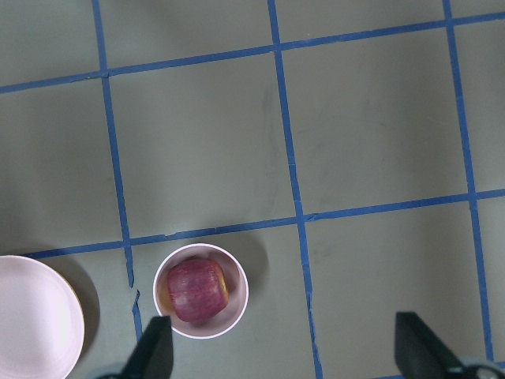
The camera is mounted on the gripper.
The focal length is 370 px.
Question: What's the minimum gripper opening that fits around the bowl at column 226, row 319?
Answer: 5 in

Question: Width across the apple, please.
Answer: 3 in

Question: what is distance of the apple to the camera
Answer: 19 in

